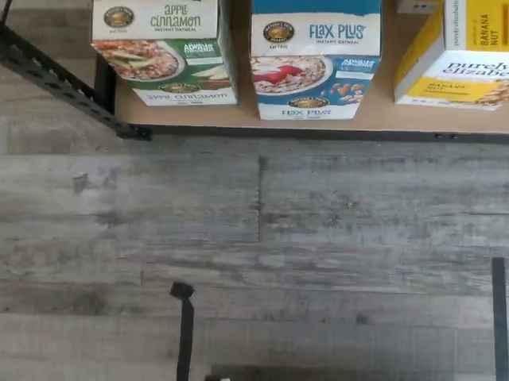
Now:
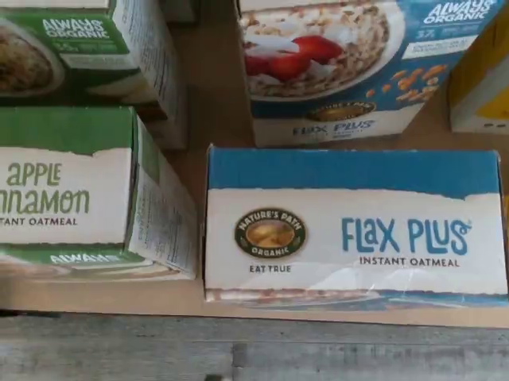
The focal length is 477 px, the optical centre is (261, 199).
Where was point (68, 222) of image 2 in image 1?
[192, 29]
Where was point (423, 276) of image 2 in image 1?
[343, 48]
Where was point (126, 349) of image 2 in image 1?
[193, 160]
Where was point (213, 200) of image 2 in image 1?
[254, 19]
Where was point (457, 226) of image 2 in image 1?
[359, 27]
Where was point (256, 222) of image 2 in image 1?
[272, 28]
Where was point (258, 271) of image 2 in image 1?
[273, 48]
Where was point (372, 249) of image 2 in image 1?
[322, 37]
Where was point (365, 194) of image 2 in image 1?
[320, 14]
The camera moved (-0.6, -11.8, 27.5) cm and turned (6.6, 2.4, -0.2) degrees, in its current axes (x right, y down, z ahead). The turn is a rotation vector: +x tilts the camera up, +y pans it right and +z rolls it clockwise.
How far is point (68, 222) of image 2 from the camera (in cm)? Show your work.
Match in image 1: (192, 29)
Lens distortion: small
With the camera's turn undone = (192, 29) rotated by (-6.6, -2.4, 0.2) degrees = (175, 88)
Disparity in y = 88 - 222 = -134 px
Pixels from centre = 88 - 199 = -111 px
Depth = (focal length * move down - pixels from centre * move ahead) / disparity = (477 * (-11.8) - (-111) * 27.5) / (-134) = (-5628.6 - (-3052.5)) / (-134) = -2576.1 / (-134) = 19.2 cm
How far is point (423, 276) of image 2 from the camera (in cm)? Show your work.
Match in image 1: (343, 48)
Lens distortion: small
With the camera's turn undone = (343, 48) rotated by (-6.6, -2.4, 0.2) degrees = (321, 108)
Disparity in y = 108 - 276 = -168 px
Pixels from centre = 108 - 199 = -91 px
Depth = (focal length * move down - pixels from centre * move ahead) / disparity = (477 * (-11.8) - (-91) * 27.5) / (-168) = (-5628.6 - (-2502.5)) / (-168) = -3126.1 / (-168) = 18.6 cm
